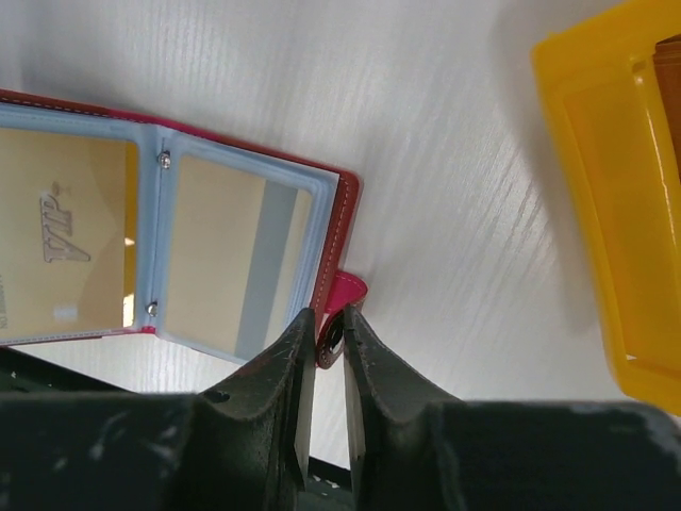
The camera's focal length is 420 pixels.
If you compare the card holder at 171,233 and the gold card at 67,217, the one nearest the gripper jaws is the card holder.
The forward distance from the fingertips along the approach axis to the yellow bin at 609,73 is 0.7 inches.
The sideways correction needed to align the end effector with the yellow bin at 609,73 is 2.7 inches right.
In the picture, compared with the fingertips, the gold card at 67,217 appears higher.
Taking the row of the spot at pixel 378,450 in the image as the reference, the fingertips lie above it.
